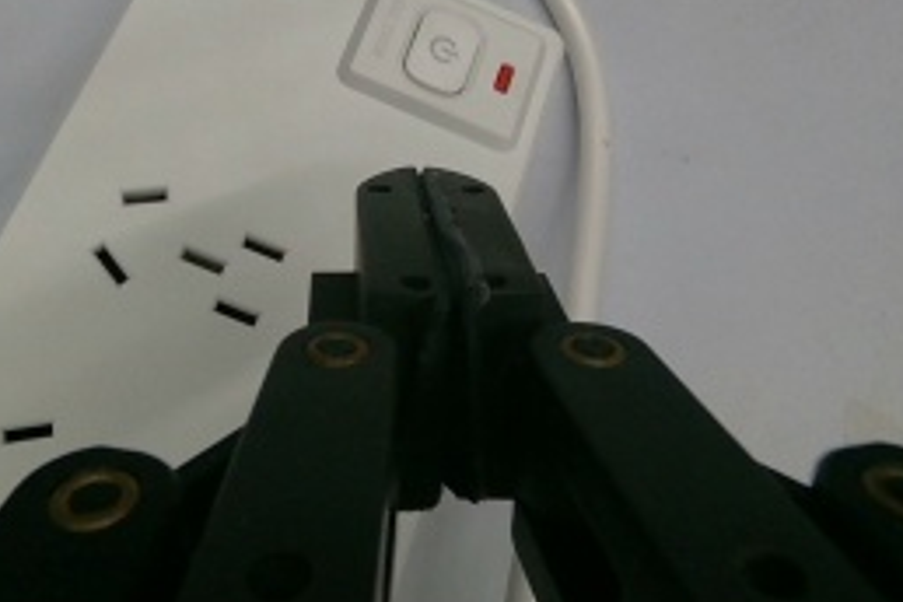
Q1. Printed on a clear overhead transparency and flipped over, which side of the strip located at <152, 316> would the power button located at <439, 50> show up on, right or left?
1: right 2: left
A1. 2

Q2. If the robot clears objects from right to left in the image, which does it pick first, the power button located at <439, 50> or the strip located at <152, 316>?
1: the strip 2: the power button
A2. 2

